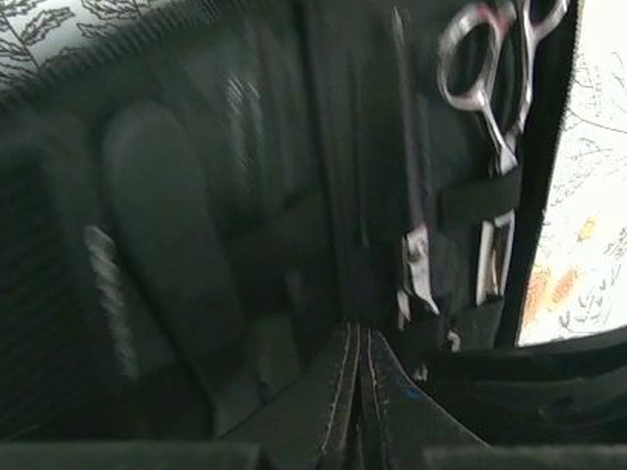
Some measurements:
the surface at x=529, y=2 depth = 16.3 cm
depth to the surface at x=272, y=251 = 14.6 cm
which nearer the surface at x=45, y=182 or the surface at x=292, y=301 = the surface at x=45, y=182
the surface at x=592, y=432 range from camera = 13.3 cm
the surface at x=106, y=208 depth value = 11.5 cm
